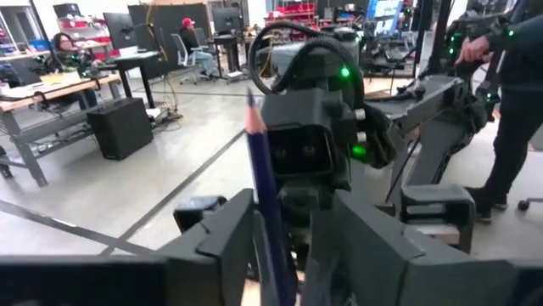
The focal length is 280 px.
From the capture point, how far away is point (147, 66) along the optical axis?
3929mm

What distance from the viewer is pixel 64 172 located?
2.887 m

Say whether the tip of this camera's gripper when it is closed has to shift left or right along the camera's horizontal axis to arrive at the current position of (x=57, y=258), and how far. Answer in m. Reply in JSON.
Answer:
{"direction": "left", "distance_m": 0.039}

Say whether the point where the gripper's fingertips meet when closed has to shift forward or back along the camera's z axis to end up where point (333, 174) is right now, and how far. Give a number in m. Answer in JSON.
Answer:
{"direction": "forward", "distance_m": 0.052}

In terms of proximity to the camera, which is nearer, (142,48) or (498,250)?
(498,250)

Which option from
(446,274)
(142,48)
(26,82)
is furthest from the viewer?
(142,48)

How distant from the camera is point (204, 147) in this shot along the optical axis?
126.17 inches

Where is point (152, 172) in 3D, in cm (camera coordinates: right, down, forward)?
(-121.7, 17.9, 275.7)

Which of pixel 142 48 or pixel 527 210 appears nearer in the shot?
pixel 527 210

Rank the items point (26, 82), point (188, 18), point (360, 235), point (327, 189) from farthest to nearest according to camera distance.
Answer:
1. point (188, 18)
2. point (26, 82)
3. point (327, 189)
4. point (360, 235)

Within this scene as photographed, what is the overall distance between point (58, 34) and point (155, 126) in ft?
5.207

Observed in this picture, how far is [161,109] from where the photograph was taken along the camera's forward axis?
4038mm

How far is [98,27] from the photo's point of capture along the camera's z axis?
4377mm

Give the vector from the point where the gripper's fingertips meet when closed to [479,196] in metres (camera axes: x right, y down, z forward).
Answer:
(1.344, 0.253, 1.673)

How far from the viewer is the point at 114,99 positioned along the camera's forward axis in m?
3.406

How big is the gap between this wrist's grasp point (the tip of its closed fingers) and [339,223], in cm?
2.1

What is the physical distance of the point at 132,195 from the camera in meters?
2.440

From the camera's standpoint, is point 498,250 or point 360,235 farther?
point 498,250

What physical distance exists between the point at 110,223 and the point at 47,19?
153.13 inches

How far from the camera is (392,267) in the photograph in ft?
0.199

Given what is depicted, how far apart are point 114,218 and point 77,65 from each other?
2098 millimetres

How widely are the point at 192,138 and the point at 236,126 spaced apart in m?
0.620

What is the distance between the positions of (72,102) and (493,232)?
408.8 cm

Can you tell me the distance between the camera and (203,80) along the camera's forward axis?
6079mm

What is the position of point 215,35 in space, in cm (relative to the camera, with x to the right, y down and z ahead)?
(-116.5, -239.7, 548.2)

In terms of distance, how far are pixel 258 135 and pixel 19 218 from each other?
301.2 cm

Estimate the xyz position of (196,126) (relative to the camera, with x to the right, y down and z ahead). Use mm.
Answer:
(-1069, -402, 3825)
